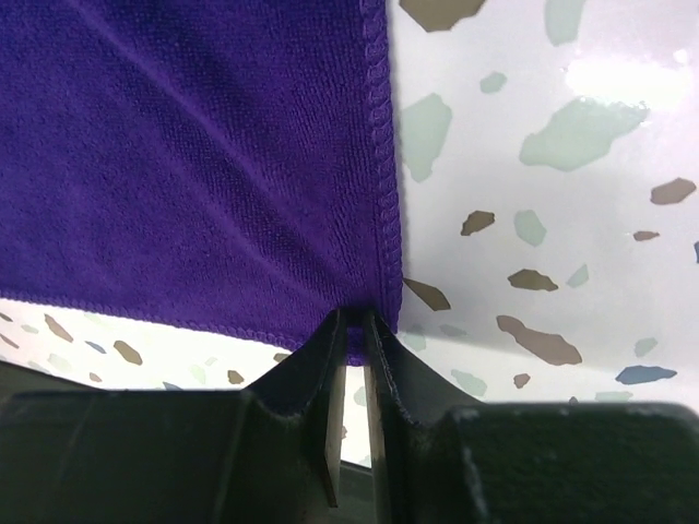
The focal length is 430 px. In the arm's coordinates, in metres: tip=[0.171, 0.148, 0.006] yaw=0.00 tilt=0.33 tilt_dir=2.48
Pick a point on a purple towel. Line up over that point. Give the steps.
Purple towel: pixel (198, 164)
Going straight down, the gripper lands at: (354, 319)
Error right in the picture ≈ -0.050 m
Error up in the picture ≈ 0.050 m
Picture right, in the arm's axes = (cos(yaw), sin(yaw)) = (cos(0.00), sin(0.00)) = (1.000, 0.000)
Picture up, in the arm's axes = (-sin(yaw), cos(yaw)) = (0.000, 1.000)
Move = error right × picture right + error up × picture up = -0.050 × (1.000, 0.000) + 0.050 × (0.000, 1.000) = (-0.050, 0.050) m
Goal = tip + move = (0.171, 0.148) + (-0.050, 0.050) = (0.121, 0.198) m
Distance to move = √((-0.050)² + 0.050²) = 0.071 m
Lined up before moving (within 0.02 m)? 0.071 ≥ 0.02, so no
